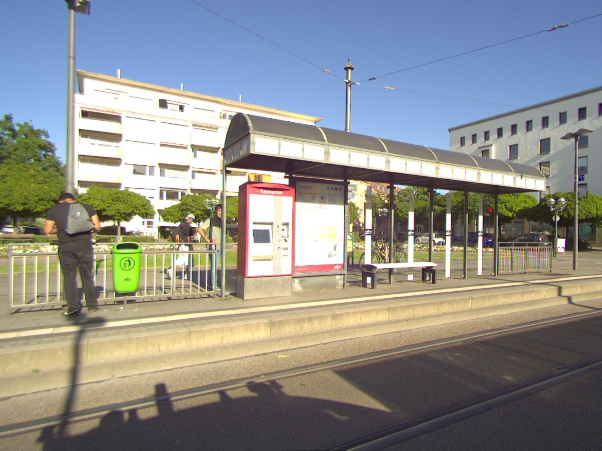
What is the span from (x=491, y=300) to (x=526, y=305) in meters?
0.80

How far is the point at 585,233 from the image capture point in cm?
4227

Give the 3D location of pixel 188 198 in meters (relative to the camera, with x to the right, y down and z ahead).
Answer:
(-10.19, -2.33, 34.09)

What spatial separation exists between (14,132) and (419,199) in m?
67.5

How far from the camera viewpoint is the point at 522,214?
40.7 meters

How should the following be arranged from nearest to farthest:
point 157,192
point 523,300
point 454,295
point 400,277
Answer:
point 454,295
point 523,300
point 400,277
point 157,192

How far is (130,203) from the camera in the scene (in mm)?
31365

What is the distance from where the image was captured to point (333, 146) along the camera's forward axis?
601cm

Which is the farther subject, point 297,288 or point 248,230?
point 297,288

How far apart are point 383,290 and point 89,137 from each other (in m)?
46.7

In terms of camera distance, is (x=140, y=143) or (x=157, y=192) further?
(x=157, y=192)

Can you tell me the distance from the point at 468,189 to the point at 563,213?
31.5 meters

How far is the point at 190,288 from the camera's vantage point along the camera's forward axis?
7524 millimetres

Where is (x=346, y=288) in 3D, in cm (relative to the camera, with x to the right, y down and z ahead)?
(92, 122, 736)

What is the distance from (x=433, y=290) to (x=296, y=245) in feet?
8.98

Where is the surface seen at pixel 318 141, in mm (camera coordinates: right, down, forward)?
(301, -1340, 6140)

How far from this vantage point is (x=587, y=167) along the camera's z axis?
1661 inches

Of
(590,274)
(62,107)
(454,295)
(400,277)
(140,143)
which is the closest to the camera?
(62,107)

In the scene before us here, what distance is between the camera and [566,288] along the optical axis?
8.35 metres

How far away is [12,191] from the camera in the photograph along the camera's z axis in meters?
26.8

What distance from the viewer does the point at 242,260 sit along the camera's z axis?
6.23 metres

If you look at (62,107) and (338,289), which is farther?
(338,289)

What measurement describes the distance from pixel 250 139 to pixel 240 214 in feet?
4.85
